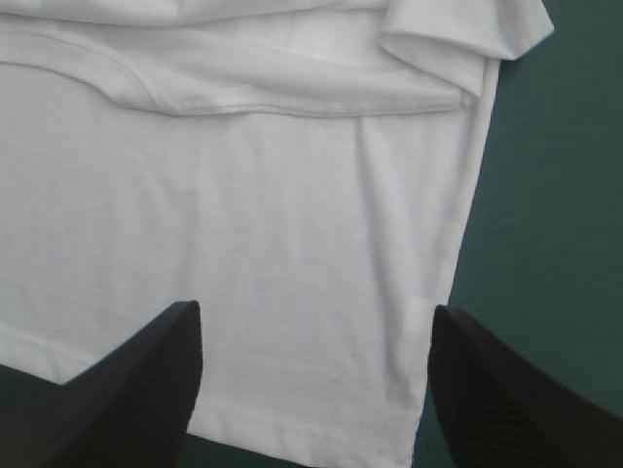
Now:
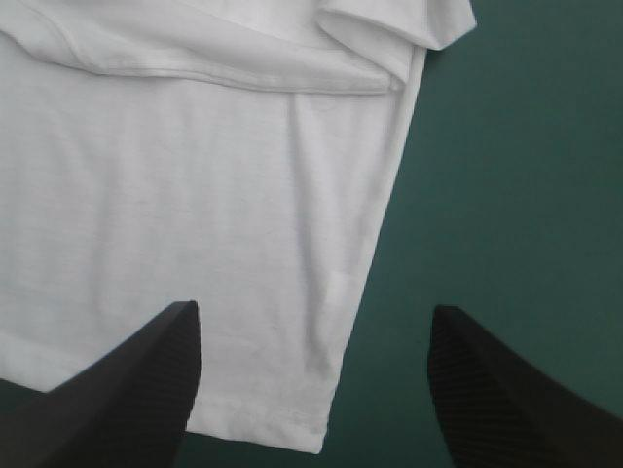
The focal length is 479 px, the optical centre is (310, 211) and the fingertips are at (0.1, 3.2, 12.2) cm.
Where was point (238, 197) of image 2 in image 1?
[309, 224]
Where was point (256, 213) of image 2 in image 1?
[328, 238]
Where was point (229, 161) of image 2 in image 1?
[299, 189]
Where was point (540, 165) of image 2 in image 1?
out of view
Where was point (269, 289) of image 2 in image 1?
[345, 315]
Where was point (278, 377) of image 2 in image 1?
[359, 405]
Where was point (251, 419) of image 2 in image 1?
[333, 447]
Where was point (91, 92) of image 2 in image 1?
[169, 132]
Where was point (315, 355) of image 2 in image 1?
[396, 383]
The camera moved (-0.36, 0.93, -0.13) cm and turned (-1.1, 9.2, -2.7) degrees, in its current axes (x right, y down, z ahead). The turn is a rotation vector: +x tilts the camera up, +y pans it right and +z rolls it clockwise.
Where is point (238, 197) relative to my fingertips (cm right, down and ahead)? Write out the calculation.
In image 1: (309, 224)
Lens distortion: small
With the camera's turn undone = (309, 224) rotated by (1.1, -9.2, 2.7) degrees = (231, 213)
Parallax in y = 213 − 197 = 16 px
Pixels from centre = 213 − 211 = 2 px
Depth = (focal length × move down − pixels from centre × move ahead) / parallax = (479 × 0.93 − 2 × (-0.13)) / 16 = (445.47 − (-0.26)) / 16 = 445.73 / 16 = 27.9 cm
Right of the camera = (x − centre x) × depth / focal length = (238 − 310) × 27.9 / 479 = -4.2 cm
Down from the camera = (y − centre y) × depth / focal length = (197 − 211) × 27.9 / 479 = -0.8 cm
From the fingertips = (right, down, depth) − fingertips = (-4.2, -0.8, 27.9) − (0.1, 3.2, 12.2) = (-4.3, -4.0, 15.7) cm
If I closed now, would that point be between the fingertips? no
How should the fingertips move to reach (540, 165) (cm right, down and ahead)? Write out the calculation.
In image 1: out of view, so can't triangulate
Depth ≈ 31.3 cm
Right of the camera = (x − centre x) × depth / focal length = (540 − 310) × 31.3 / 479 = 15.0 cm
Down from the camera = (y − centre y) × depth / focal length = (165 − 211) × 31.3 / 479 = -3.0 cm
From the fingertips = (right, down, depth) − fingertips = (15.0, -3.0, 31.3) − (0.1, 3.2, 12.2) = (14.9, -6.2, 19.1) cm
If I closed now, would that point be between the fingertips? no
